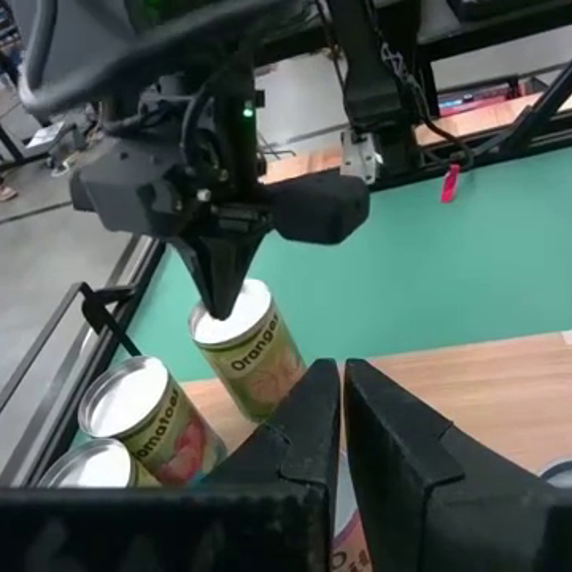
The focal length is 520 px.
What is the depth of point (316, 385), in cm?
9.0
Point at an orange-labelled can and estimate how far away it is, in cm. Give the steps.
Pixel: (253, 359)
Edge pixels: (214, 371), (290, 331)
Apparent span = sqrt((290 - 214)**2 + (371 - 331)**2) = 86 px
Actual span ~ 6.2 cm
Distance from the camera = focal length * actual span / apparent span = 520 * 6.2 / 86 = 37.5 cm
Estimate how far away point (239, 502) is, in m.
0.035
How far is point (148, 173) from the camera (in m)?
0.242
